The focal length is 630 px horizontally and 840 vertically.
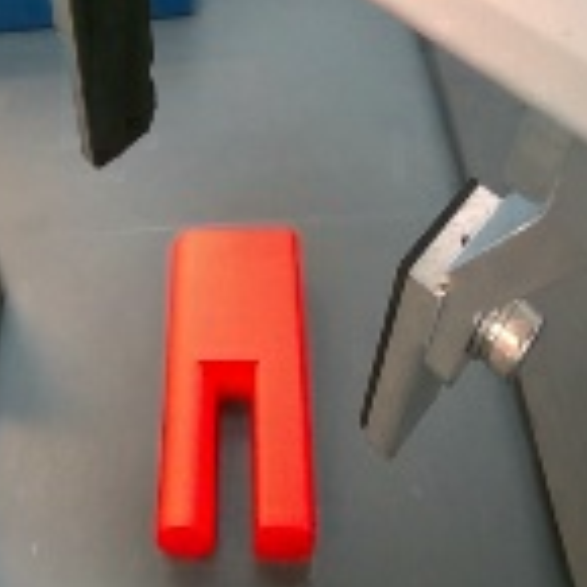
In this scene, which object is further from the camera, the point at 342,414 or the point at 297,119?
the point at 297,119

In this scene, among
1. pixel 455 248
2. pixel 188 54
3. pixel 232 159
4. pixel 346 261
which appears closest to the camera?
pixel 455 248

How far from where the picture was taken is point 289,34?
368 millimetres

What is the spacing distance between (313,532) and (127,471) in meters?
0.071

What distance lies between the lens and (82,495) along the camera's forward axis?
21.8 cm

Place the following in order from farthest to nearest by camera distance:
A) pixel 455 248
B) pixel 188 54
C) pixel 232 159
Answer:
pixel 188 54
pixel 232 159
pixel 455 248

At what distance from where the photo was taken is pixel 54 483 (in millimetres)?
219

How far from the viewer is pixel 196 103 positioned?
0.333 meters

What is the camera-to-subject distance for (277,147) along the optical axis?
0.320 m

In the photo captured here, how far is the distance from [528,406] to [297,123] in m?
0.154

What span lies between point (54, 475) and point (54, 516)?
13mm

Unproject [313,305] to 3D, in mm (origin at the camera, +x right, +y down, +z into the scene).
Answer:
(8, 4, 270)

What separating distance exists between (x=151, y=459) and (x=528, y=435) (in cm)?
14.1

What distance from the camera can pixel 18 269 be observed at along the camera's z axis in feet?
0.884

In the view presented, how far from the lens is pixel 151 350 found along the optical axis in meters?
0.253

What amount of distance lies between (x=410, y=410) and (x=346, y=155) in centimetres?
20.1

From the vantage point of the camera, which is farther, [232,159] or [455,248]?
[232,159]

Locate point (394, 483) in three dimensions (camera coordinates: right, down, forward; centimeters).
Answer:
(3.6, 5.2, 23.2)

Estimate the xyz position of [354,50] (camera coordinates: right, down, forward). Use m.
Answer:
(0.032, -0.099, 0.364)

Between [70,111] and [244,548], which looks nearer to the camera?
[244,548]

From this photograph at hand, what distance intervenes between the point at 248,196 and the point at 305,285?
48 millimetres

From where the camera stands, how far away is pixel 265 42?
36.4cm

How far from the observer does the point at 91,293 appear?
265 millimetres
